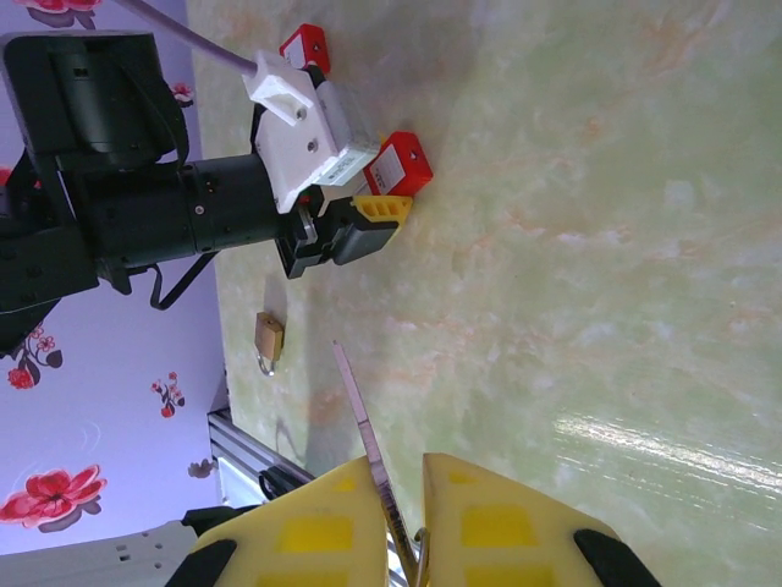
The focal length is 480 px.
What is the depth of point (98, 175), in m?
0.25
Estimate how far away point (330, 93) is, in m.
0.24
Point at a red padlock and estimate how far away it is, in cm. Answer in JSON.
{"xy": [306, 48], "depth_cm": 40.0}
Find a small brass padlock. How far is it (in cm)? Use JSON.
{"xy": [270, 333], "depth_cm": 53.3}
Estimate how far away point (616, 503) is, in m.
0.27
